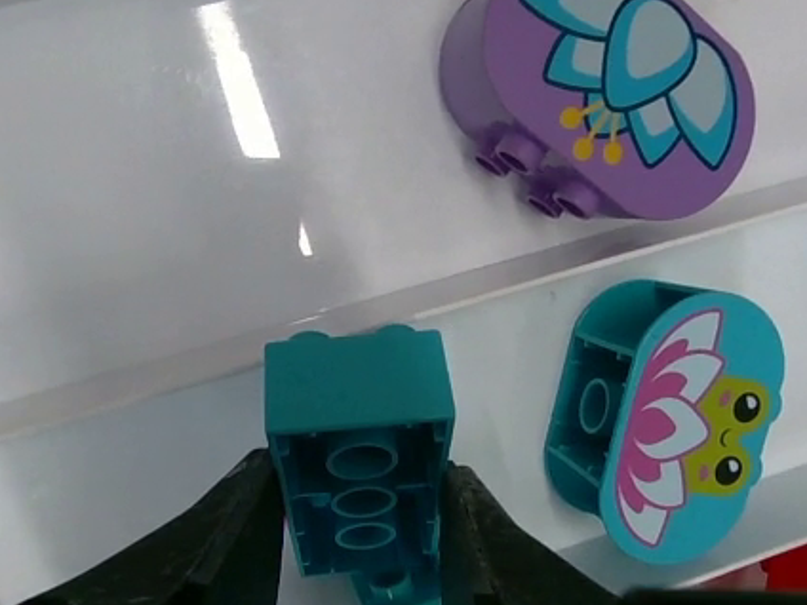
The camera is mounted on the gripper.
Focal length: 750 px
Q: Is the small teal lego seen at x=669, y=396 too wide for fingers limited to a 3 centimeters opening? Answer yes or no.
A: yes
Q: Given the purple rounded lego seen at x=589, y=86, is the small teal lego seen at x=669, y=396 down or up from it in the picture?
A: down
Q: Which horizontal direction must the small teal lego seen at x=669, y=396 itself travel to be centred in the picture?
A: left
